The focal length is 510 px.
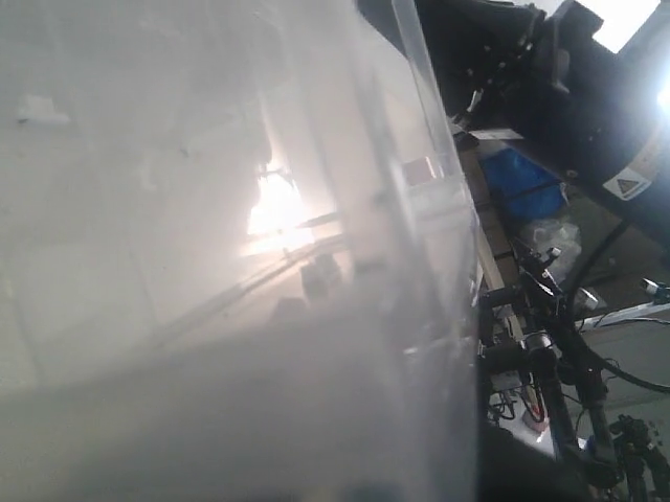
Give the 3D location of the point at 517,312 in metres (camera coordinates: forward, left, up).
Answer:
(1.268, -0.452, -0.207)

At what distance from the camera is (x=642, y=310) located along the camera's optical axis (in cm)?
110.4

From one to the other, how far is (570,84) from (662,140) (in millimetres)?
49

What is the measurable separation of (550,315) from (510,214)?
2.301m

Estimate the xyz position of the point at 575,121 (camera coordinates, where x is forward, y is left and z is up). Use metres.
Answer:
(0.236, -0.110, 0.048)

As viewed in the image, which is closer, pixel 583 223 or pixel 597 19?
pixel 597 19

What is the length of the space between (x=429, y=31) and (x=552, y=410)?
2.878 feet

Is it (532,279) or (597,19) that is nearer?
(597,19)

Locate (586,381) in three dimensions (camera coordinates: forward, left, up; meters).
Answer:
(0.919, -0.448, -0.271)

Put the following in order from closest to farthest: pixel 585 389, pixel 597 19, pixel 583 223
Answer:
pixel 597 19, pixel 585 389, pixel 583 223

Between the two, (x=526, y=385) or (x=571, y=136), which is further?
(x=526, y=385)

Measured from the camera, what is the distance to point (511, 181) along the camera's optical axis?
3.212 m

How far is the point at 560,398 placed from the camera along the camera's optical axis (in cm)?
92.5

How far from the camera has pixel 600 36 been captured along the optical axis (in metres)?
0.246

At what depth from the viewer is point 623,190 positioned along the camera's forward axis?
24.4cm

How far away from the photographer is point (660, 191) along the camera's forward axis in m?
0.240

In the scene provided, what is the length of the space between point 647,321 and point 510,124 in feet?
3.488

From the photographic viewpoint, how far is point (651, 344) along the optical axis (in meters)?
2.302

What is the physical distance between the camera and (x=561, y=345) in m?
0.945

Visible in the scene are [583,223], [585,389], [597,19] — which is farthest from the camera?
[583,223]

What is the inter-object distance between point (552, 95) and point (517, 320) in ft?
3.723

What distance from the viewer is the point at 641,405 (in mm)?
2653

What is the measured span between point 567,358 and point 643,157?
0.800 metres
